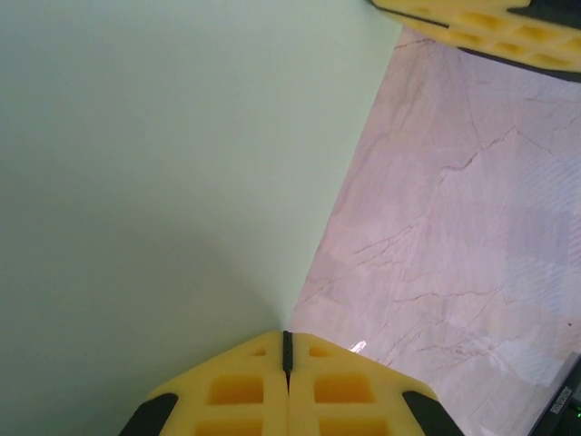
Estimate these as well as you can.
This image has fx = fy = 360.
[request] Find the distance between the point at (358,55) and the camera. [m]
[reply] Around 0.096 m
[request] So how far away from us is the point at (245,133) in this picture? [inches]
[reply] Around 3.1 in
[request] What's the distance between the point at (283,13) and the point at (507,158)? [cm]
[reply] Around 14.3 cm
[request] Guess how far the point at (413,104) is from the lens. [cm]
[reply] Around 11.5 cm
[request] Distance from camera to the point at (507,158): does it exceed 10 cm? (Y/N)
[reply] Y
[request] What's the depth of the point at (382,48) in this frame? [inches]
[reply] Around 4.0 in
